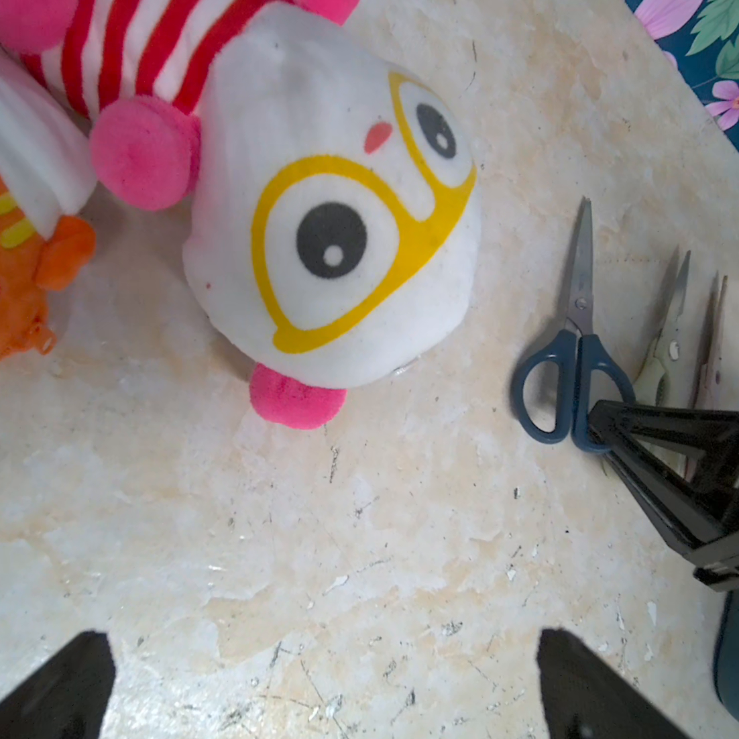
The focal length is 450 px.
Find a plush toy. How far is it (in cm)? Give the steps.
Position in the image: (243, 108)
Endpoints: (141, 207), (359, 47)
Size in the image = sqrt((359 - 141)^2 + (207 - 47)^2) = 270 px
True size ≈ 8.2 cm
Distance from the camera = focal length * true size / size in the image = 450 * 8.2 / 270 = 13.7 cm
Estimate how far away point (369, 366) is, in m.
0.160
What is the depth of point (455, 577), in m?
0.255
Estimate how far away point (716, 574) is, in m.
0.217
